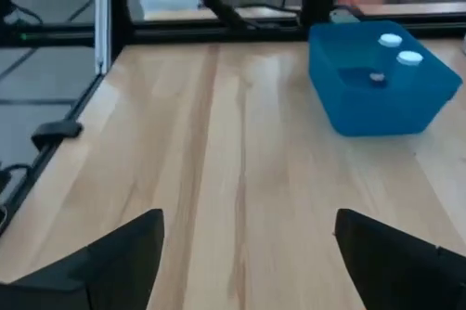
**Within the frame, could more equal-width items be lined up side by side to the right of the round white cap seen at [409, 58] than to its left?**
no

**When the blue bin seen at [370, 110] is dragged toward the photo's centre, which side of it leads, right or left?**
left

